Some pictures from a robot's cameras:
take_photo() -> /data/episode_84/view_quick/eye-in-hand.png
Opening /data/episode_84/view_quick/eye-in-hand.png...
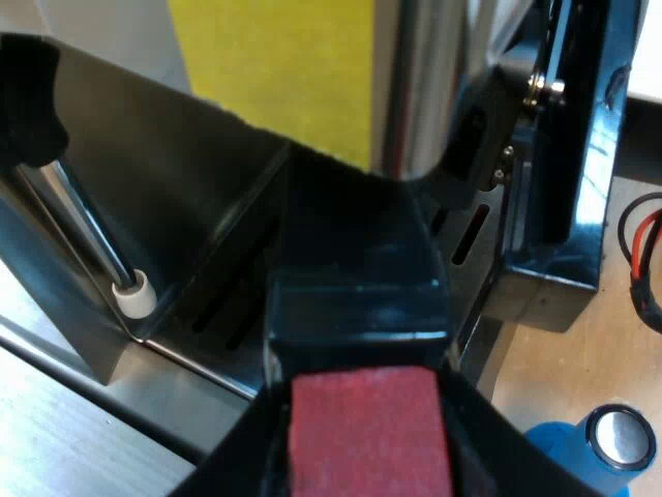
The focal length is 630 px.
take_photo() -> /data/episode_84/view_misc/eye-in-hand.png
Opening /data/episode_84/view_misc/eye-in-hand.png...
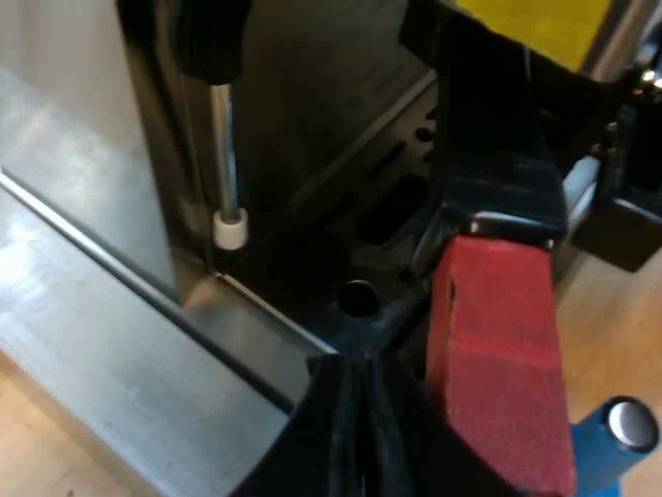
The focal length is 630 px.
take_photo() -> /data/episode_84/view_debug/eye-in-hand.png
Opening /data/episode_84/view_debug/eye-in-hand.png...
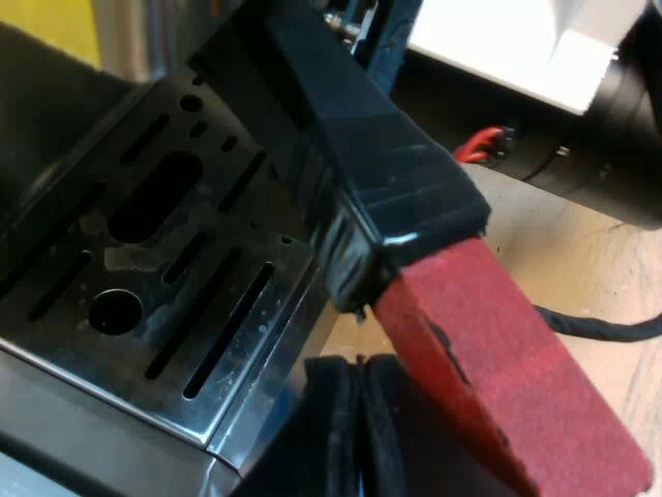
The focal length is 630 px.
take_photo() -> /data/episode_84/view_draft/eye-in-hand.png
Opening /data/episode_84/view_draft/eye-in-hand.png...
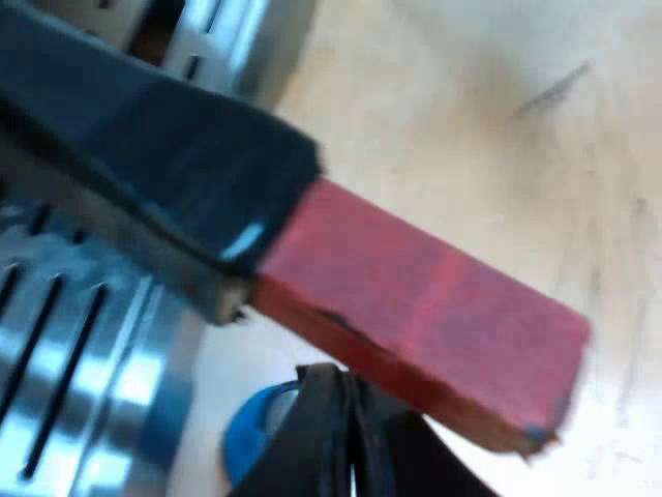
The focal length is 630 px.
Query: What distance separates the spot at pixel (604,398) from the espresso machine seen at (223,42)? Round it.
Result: Approx. 24 cm
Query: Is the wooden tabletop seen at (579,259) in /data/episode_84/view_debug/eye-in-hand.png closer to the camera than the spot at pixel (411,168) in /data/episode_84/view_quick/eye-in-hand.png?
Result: No
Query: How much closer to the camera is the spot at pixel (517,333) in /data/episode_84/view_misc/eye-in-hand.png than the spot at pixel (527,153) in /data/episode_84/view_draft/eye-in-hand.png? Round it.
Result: 24 cm
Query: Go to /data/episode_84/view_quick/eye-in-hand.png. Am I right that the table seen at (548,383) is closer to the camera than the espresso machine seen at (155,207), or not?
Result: No
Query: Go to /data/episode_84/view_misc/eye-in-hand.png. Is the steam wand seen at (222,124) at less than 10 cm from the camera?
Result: No
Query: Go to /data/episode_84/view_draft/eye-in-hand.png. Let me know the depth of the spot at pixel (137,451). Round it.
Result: Approx. 21 cm
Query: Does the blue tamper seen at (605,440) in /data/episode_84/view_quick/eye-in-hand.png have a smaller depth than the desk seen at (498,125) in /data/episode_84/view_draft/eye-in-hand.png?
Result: Yes
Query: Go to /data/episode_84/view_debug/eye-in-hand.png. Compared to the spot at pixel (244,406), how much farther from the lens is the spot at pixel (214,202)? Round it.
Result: Approx. 5 cm
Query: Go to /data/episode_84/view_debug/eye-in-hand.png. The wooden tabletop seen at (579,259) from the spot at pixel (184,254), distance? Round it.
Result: Approx. 25 cm
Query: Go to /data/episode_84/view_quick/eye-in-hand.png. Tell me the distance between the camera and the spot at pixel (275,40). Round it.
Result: Approx. 7 cm
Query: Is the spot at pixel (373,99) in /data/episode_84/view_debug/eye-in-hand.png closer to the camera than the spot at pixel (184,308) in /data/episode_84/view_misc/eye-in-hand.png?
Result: Yes
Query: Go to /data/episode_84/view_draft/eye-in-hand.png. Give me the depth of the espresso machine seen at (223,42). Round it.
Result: Approx. 28 cm
